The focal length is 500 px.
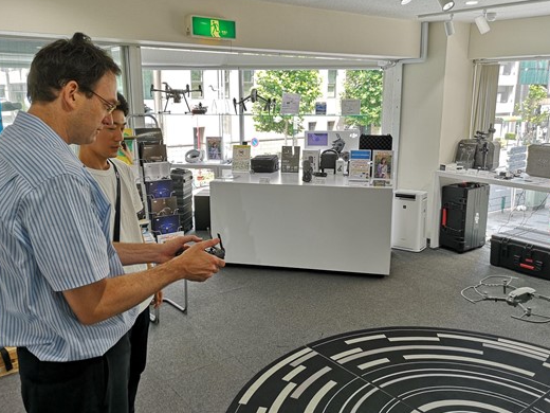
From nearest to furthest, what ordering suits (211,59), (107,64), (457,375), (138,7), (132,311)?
(107,64) → (132,311) → (457,375) → (138,7) → (211,59)

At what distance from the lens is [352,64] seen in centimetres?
633

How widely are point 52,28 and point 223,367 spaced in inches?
110

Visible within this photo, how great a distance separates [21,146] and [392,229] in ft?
16.3

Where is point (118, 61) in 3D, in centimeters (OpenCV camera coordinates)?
(-142, -131, 452)

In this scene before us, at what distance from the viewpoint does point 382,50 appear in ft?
18.3

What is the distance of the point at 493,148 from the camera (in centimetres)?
561

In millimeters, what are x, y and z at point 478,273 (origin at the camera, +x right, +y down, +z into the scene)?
(2048, 675, 4944)

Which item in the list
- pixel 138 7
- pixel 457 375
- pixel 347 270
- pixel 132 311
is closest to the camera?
pixel 132 311

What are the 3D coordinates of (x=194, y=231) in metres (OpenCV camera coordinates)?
(-1.07, 0.33, 6.61)

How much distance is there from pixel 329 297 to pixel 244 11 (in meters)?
2.75

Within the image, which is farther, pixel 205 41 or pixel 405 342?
pixel 205 41

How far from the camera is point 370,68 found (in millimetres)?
6391

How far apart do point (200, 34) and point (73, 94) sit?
10.8 feet

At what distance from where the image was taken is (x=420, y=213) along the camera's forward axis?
5.49 m

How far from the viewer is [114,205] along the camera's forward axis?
225 centimetres

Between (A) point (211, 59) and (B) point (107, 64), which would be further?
(A) point (211, 59)

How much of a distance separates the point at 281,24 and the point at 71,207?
13.8 feet

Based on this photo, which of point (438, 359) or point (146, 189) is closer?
point (438, 359)

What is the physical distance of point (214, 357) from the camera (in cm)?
338

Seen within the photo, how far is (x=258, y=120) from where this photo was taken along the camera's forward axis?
6.67 metres

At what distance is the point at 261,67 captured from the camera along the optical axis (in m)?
6.76

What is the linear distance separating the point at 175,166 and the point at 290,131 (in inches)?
64.9
